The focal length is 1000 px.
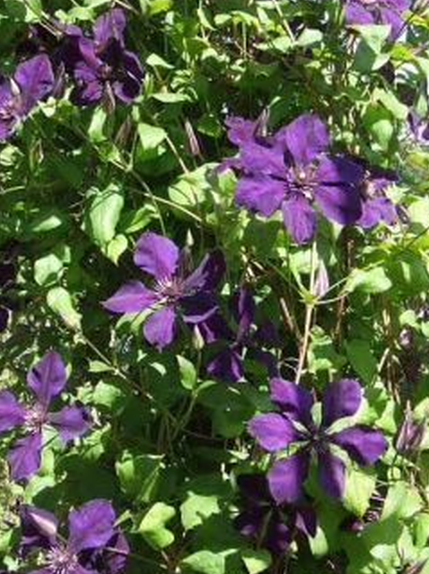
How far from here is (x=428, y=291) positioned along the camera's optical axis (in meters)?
1.34

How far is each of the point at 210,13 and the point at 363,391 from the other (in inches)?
22.9

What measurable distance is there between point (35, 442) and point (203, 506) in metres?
0.22

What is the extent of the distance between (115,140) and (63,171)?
90mm

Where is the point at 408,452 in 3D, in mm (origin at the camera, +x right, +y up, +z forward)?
(235, -201, 1254)

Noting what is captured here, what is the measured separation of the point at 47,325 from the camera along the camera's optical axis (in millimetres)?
1602

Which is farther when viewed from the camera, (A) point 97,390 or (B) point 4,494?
(B) point 4,494

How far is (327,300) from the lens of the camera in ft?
4.16

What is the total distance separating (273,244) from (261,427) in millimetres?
217

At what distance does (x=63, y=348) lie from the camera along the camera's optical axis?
1.48 meters

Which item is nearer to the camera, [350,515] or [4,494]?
[350,515]

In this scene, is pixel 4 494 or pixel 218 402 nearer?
pixel 218 402

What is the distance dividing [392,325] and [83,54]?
0.54 m

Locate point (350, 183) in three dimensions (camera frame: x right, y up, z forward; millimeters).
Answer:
(155, 118, 1150)

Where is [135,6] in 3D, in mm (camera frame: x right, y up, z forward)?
(-118, 420, 1474)

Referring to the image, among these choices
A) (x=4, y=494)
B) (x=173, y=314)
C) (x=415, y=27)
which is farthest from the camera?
(x=4, y=494)

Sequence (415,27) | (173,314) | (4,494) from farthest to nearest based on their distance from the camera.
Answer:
(4,494)
(415,27)
(173,314)

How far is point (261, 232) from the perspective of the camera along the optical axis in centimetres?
116

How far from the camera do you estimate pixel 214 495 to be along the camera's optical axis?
1.26 meters

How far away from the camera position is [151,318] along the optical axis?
1.19 metres

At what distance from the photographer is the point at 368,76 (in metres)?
1.36

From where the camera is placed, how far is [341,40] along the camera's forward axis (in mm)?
1351

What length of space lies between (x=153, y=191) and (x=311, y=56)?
0.94 feet
